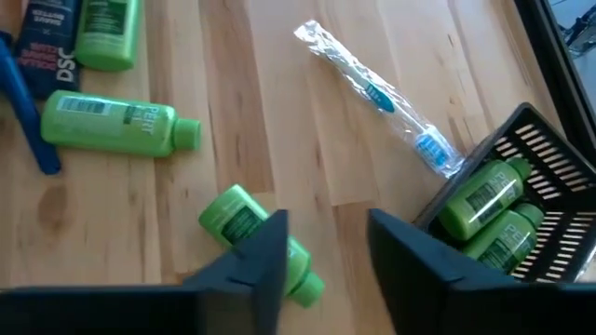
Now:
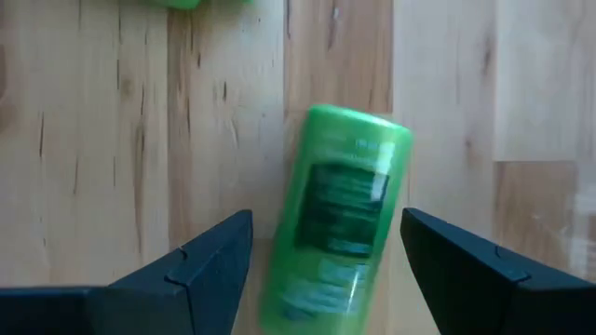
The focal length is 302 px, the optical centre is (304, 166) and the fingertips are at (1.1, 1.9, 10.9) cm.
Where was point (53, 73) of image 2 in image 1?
[93, 198]
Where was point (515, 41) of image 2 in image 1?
[329, 146]
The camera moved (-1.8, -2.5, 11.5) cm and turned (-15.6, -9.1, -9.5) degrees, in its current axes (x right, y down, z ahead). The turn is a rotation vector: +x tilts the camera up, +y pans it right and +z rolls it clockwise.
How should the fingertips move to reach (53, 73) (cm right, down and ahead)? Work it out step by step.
Same point in image 1: (93, 198)
Lens distortion: small
Without the rotation = (93, 198) rotated by (15.6, 9.1, 9.5) degrees = (158, 87)
Parallax in x = 158 - 53 = 105 px
Pixels from centre = 158 - 304 = -146 px
Depth = (focal length * move right - pixels from centre * move ahead) / parallax = (302 * (-1.8) - (-146) * 11.5) / 105 = (-543.6 - (-1679)) / 105 = 1135.4 / 105 = 10.8 cm
Right of the camera = (x - centre x) * depth / focal length = (53 - 304) * 10.8 / 302 = -9.0 cm
Down from the camera = (y - centre y) * depth / focal length = (73 - 166) * 10.8 / 302 = -3.3 cm
Offset = (right, down, depth) - fingertips = (-9.0, -3.3, 10.8) - (1.1, 1.9, 10.9) = (-10.1, -5.2, -0.1) cm
Between the fingers? no
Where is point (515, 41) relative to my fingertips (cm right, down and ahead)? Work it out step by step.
Same point in image 1: (329, 146)
Lens distortion: small
Without the rotation = (329, 146) rotated by (15.6, 9.1, 9.5) degrees = (392, 67)
Parallax in x = 392 - 515 = -123 px
Pixels from centre = 392 - 304 = 88 px
Depth = (focal length * move right - pixels from centre * move ahead) / parallax = (302 * (-1.8) - 88 * 11.5) / (-123) = (-543.6 - 1012) / (-123) = -1555.6 / (-123) = 12.6 cm
Right of the camera = (x - centre x) * depth / focal length = (515 - 304) * 12.6 / 302 = 8.8 cm
Down from the camera = (y - centre y) * depth / focal length = (41 - 166) * 12.6 / 302 = -5.2 cm
Offset = (right, down, depth) - fingertips = (8.8, -5.2, 12.6) - (1.1, 1.9, 10.9) = (7.7, -7.1, 1.7) cm
Between the fingers? no
